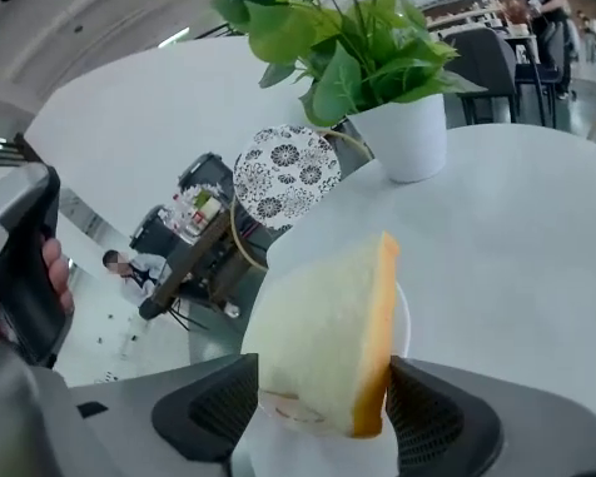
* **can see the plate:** Yep.
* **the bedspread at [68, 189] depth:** No bedspread in this image.
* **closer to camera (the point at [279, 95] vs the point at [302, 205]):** The point at [302, 205].
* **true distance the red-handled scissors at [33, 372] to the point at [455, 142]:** Red-handled scissors not found.
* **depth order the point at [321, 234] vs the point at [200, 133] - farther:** The point at [200, 133].
